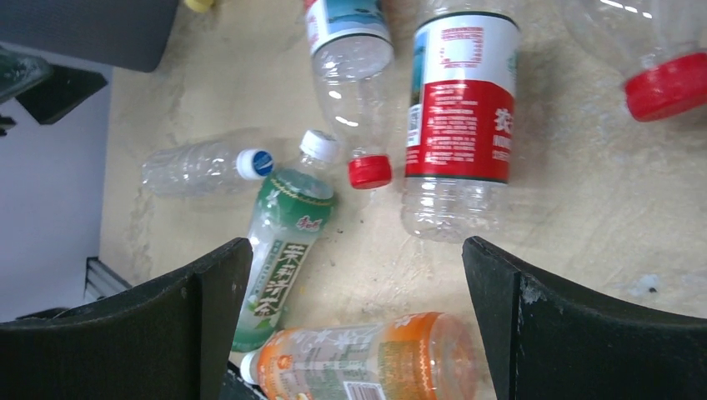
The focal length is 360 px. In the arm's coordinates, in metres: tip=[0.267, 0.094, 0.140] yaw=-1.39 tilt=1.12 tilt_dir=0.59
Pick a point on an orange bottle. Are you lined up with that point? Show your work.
Orange bottle: pixel (398, 360)
Spot straight below the gripper: (443, 239)
Offset right in the picture ≈ -0.026 m
Offset up in the picture ≈ -0.072 m
Picture right, in the arm's axes = (cos(yaw), sin(yaw)) = (cos(-1.39), sin(-1.39)) = (0.180, -0.984)
Picture up, in the arm's axes = (-sin(yaw), cos(yaw)) = (0.984, 0.180)
Move = offset right × picture right + offset up × picture up = -0.026 × (0.180, -0.984) + (-0.072) × (0.984, 0.180) = (-0.076, 0.013) m
Target = tip + move = (0.267, 0.094) + (-0.076, 0.013) = (0.191, 0.107) m
Distance to move = √((-0.076)² + 0.013²) = 0.077 m
Lined up (within 0.02 m)? 0.077 ≥ 0.02, so no
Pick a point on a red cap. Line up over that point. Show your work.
Red cap: pixel (666, 91)
Spot straight below the gripper: (443, 239)
Offset right in the picture ≈ 0.103 m
Offset up in the picture ≈ 0.064 m
Picture right, in the arm's axes = (cos(yaw), sin(yaw)) = (cos(-1.39), sin(-1.39)) = (0.180, -0.984)
Picture up, in the arm's axes = (-sin(yaw), cos(yaw)) = (0.984, 0.180)
Move = offset right × picture right + offset up × picture up = 0.103 × (0.180, -0.984) + 0.064 × (0.984, 0.180) = (0.082, -0.090) m
Target = tip + move = (0.267, 0.094) + (0.082, -0.090) = (0.349, 0.004) m
Distance to move = √(0.082² + (-0.090)²) = 0.122 m
Lined up before moving (within 0.02 m)? 0.122 ≥ 0.02, so no
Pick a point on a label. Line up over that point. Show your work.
Label: pixel (460, 116)
Spot straight below the gripper: (443, 239)
Offset right in the picture ≈ 0.017 m
Offset up in the picture ≈ 0.066 m
Picture right, in the arm's axes = (cos(yaw), sin(yaw)) = (cos(-1.39), sin(-1.39)) = (0.180, -0.984)
Picture up, in the arm's axes = (-sin(yaw), cos(yaw)) = (0.984, 0.180)
Move = offset right × picture right + offset up × picture up = 0.017 × (0.180, -0.984) + 0.066 × (0.984, 0.180) = (0.068, -0.005) m
Target = tip + move = (0.267, 0.094) + (0.068, -0.005) = (0.335, 0.089) m
Distance to move = √(0.068² + (-0.005)²) = 0.068 m
Lined up before moving (within 0.02 m)? 0.068 ≥ 0.02, so no
